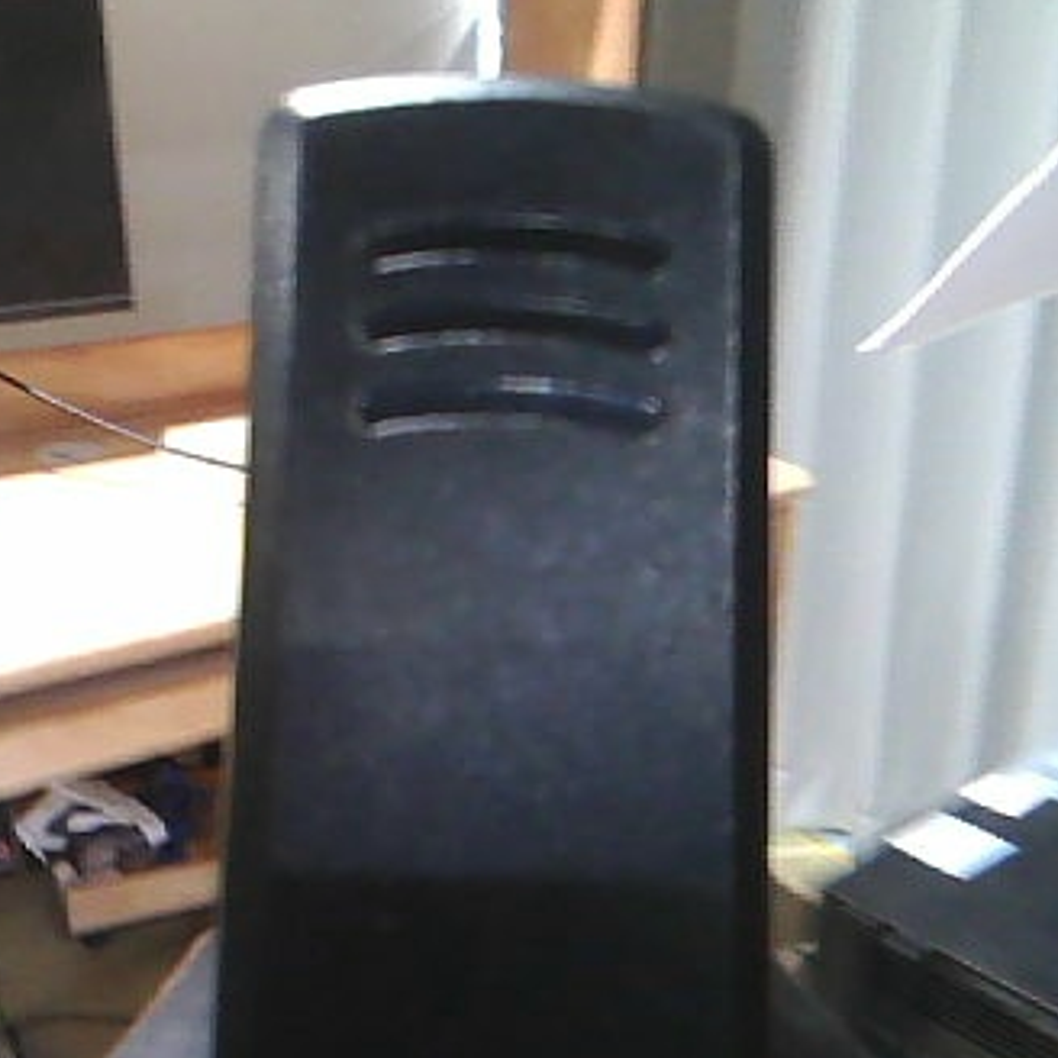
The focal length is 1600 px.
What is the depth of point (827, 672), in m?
2.189
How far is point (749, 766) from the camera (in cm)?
10.0
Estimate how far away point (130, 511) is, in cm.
134.5
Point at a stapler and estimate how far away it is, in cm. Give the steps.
Pixel: (501, 737)
Edge pixels: (234, 777), (767, 785)
Apparent size = √((767 - 234)² + (785 - 777)²) = 533 px
Real size ≈ 3.3 cm
Distance from the camera = focal length · real size / apparent size = 1600 · 3.3 / 533 = 9.9 cm
